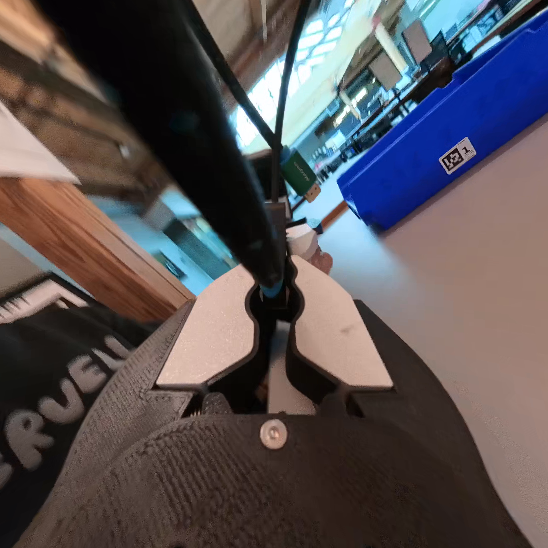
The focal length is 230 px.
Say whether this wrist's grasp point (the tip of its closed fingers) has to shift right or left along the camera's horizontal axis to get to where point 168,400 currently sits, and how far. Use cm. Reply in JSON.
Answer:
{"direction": "left", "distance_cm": 2.8}

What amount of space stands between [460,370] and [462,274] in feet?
0.316

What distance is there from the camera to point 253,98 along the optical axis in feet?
16.146

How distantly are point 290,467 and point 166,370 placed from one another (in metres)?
0.042

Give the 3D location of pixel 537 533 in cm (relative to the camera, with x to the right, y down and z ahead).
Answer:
(10.1, 9.9, 8.8)

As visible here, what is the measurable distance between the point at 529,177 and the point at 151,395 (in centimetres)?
36.8

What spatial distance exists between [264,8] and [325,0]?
110.1cm

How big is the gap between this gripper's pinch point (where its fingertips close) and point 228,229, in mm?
86

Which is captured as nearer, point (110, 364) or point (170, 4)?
point (170, 4)

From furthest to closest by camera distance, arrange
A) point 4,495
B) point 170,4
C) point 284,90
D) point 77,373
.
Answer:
point 77,373 > point 4,495 > point 284,90 > point 170,4

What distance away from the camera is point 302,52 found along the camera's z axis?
192.88 inches

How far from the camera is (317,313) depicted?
0.286ft

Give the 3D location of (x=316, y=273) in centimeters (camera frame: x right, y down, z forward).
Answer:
(2.1, 0.0, 11.1)

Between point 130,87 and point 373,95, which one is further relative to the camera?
point 373,95

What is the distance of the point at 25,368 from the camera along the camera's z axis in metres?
0.275

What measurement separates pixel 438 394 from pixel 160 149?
8.7 centimetres

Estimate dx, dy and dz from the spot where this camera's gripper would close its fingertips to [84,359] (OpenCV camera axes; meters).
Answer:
(-0.259, 0.125, 0.169)

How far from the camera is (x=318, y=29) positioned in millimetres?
4575

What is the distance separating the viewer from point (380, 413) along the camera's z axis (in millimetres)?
57

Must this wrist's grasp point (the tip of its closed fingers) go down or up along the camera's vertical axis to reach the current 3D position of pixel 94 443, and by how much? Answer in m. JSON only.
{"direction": "down", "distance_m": 0.046}

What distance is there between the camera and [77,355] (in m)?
0.314

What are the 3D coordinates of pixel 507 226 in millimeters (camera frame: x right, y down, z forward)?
(212, -43, 208)

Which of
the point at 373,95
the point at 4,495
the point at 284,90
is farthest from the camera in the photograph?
the point at 373,95

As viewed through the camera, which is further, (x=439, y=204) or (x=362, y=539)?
(x=439, y=204)

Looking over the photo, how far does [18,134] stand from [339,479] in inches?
50.49

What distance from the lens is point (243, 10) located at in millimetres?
3692

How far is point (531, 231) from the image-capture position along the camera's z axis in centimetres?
18.8
